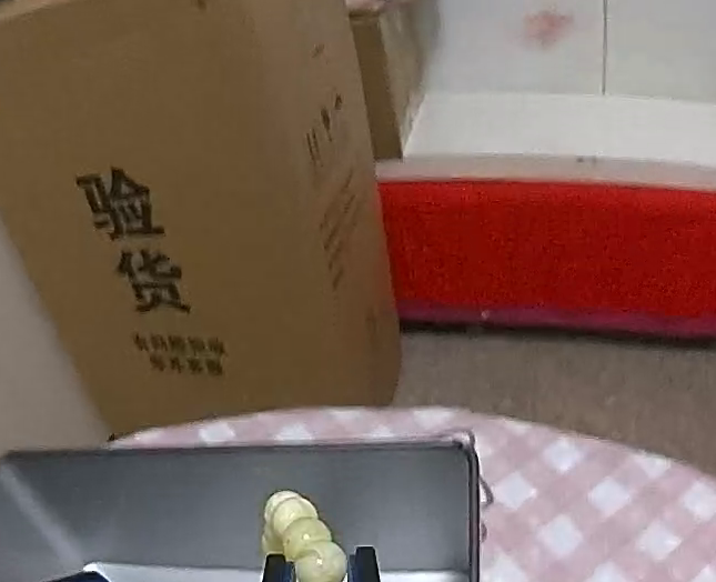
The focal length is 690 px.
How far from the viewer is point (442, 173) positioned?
45.75 inches

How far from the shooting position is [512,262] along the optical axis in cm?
117.8

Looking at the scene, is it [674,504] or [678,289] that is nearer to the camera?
[674,504]

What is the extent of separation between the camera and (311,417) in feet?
0.898

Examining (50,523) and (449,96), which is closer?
(50,523)

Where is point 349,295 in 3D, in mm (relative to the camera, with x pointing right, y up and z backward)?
(-12, -7, -954)

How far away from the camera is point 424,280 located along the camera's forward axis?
1236mm

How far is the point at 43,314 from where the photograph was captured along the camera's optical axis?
3.268ft

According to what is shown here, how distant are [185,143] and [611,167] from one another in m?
0.701

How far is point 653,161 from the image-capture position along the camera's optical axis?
1064 mm

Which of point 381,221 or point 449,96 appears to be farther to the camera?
point 449,96

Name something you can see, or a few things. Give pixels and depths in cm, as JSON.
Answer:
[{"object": "pink checked counter", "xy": [662, 565], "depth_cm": 19.7}]

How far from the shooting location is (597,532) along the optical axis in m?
0.212

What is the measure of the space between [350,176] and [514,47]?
596 mm

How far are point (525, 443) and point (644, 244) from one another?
95.8 centimetres

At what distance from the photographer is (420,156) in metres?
1.162

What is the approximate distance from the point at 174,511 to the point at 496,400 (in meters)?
1.074

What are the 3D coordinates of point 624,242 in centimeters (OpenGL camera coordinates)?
(44.7, 9.4, -110.0)
